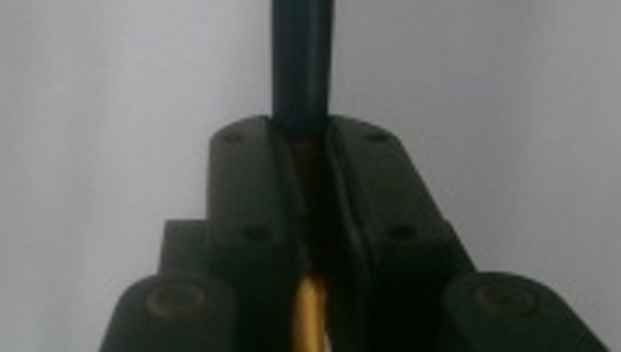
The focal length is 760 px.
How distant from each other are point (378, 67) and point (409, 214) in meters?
0.10

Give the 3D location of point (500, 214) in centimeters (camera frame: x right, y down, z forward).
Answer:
(4.4, 0.9, 18.6)

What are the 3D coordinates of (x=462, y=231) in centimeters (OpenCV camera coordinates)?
(3.5, 1.3, 18.4)

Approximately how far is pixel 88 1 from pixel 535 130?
0.11 metres

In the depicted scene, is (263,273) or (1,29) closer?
(263,273)

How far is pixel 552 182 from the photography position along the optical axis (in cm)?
18.8

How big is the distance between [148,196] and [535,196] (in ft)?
0.30

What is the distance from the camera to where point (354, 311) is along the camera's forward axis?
3.18 inches

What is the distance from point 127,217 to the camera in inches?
6.55

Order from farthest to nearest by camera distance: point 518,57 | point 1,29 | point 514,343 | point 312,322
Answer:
point 518,57 > point 1,29 > point 312,322 > point 514,343

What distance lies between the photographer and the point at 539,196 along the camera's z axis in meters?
0.19

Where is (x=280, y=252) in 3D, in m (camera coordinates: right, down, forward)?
(-0.003, 0.008, 0.077)

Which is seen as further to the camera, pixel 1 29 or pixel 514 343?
pixel 1 29

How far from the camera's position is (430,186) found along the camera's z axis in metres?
0.18

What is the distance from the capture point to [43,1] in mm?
159

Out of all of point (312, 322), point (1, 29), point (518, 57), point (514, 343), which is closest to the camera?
point (514, 343)

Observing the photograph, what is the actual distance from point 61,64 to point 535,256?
120 mm

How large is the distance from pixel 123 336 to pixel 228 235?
17 millimetres

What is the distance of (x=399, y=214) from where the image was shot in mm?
83

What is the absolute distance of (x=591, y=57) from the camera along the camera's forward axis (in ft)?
0.62

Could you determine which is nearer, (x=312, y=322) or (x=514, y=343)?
(x=514, y=343)

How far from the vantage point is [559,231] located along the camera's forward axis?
0.622 feet
